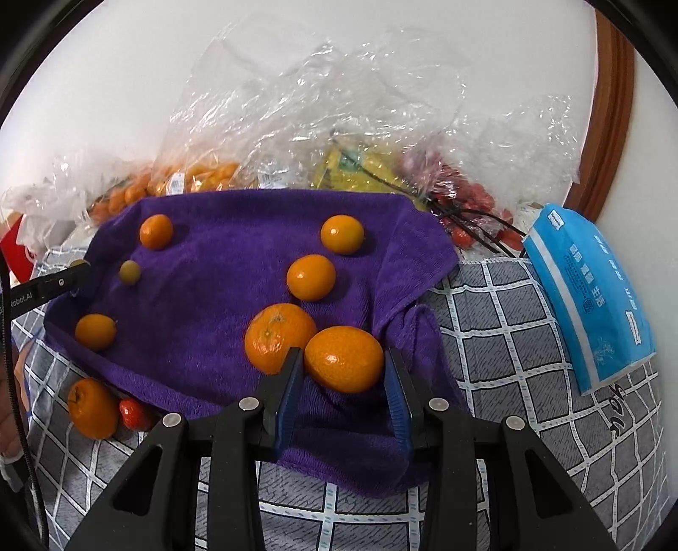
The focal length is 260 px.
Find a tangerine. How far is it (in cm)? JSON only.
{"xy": [343, 358], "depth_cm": 10.7}
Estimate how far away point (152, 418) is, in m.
0.12
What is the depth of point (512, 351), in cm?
15.3
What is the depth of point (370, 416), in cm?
12.7
